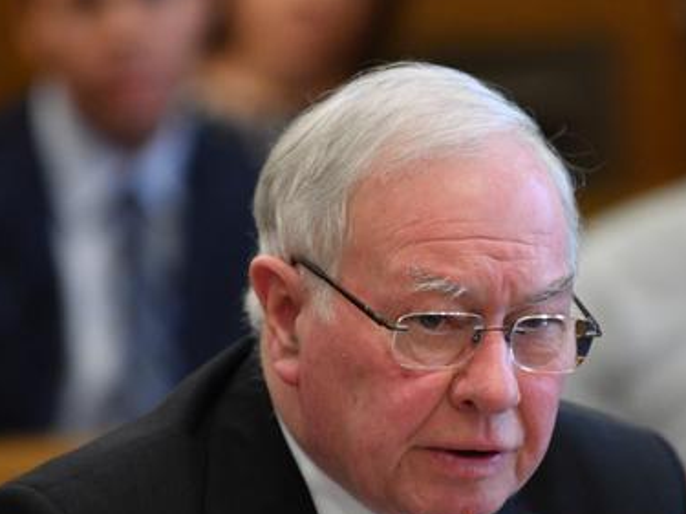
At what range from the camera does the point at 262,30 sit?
399 inches

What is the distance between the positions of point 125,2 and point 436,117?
443cm

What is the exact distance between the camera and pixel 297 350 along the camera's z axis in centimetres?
439

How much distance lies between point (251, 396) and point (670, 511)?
20.0 inches

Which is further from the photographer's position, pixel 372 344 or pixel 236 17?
pixel 236 17

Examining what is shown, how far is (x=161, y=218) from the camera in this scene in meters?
8.57

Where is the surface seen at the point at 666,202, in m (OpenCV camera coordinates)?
(0.61, -0.10, 8.37)

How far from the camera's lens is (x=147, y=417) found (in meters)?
4.63

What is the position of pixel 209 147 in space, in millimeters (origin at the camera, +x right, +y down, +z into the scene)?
(-262, -215, 8755)

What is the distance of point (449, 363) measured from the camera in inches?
165

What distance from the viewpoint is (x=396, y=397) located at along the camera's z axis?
4.21 m

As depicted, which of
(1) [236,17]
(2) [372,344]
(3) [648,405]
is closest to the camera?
(2) [372,344]

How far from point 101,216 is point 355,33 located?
1.66 meters

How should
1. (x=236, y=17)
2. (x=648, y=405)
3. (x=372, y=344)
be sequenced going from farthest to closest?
(x=236, y=17) > (x=648, y=405) > (x=372, y=344)

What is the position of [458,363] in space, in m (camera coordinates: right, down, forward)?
(0.11, 0.10, 4.19)

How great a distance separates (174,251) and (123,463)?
4.02 meters

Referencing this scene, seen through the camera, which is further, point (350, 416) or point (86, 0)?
point (86, 0)

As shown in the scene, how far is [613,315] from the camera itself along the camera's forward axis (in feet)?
26.2

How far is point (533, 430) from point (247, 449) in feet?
1.22

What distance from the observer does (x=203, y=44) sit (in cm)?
1005

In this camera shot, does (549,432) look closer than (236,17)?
Yes

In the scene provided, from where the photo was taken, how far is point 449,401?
13.8ft

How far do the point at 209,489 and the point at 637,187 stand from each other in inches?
309
